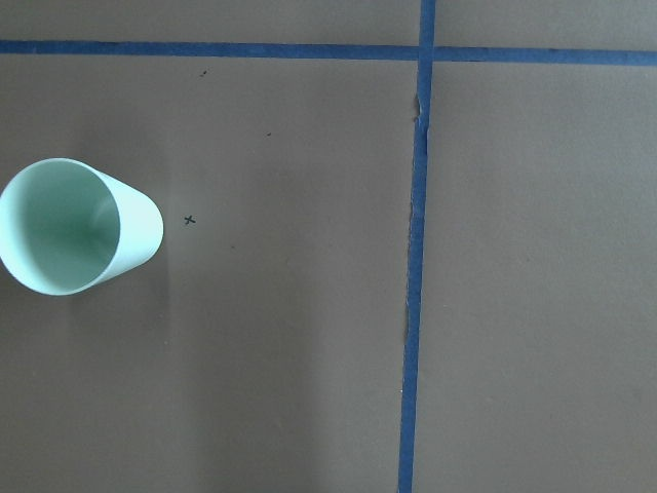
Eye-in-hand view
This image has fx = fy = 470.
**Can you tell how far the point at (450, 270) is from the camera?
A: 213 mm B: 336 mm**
B

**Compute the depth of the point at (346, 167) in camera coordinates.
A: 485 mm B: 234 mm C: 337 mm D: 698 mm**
C

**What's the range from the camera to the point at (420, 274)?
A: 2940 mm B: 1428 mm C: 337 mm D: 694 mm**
C

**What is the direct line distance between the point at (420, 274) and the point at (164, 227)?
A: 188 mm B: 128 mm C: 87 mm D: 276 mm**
A

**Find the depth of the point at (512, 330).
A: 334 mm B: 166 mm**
A

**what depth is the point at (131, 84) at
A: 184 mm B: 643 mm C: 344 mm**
C

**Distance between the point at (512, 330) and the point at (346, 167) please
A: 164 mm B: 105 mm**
A

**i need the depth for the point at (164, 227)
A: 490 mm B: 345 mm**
B

